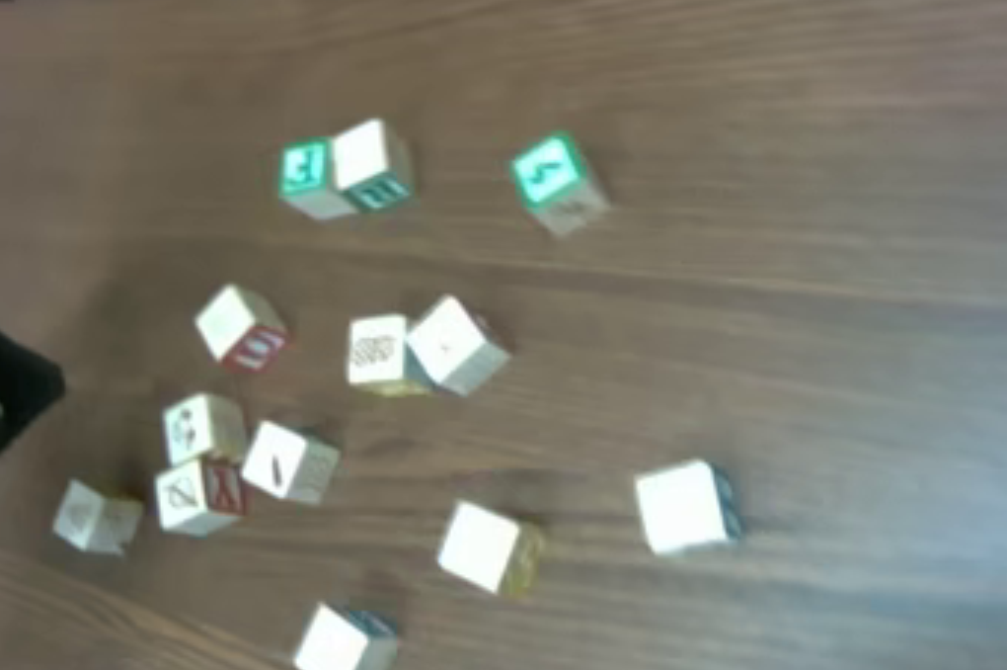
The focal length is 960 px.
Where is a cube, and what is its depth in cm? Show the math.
Position in the image: (688, 502)
Edge pixels: (641, 517), (733, 496)
Apparent size = √((733 - 641)² + (517 - 496)²) = 94 px
Real size ≈ 3.6 cm
Distance from the camera = focal length × real size / apparent size = 960 × 3.6 / 94 = 36.8 cm
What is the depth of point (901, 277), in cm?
38.0
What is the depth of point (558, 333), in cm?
44.4
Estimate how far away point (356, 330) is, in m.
0.46
